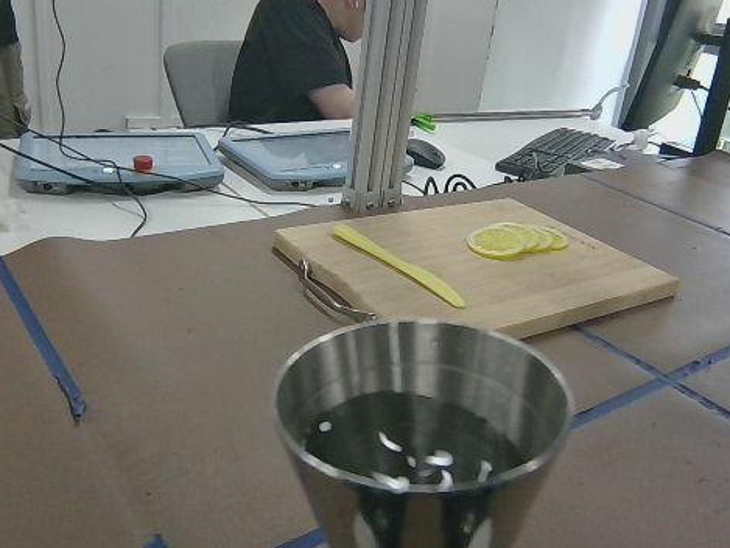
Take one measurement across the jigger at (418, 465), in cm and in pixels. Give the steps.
Physical span ≈ 6.3 cm
Edges: (294, 465), (548, 465)
Span in the image = 548 - 294 = 254 px
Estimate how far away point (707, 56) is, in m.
1.457
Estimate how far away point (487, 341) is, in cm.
21.4
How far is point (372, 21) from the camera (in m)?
0.739
